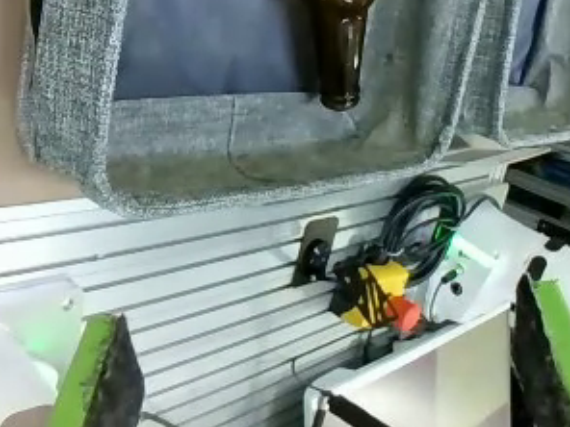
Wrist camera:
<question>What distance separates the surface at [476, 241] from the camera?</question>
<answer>Approx. 40.4 inches.</answer>
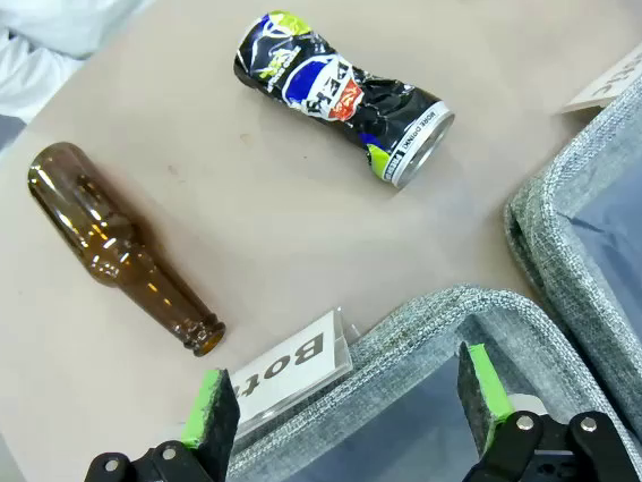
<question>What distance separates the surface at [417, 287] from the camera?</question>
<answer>Approx. 9.6 inches.</answer>
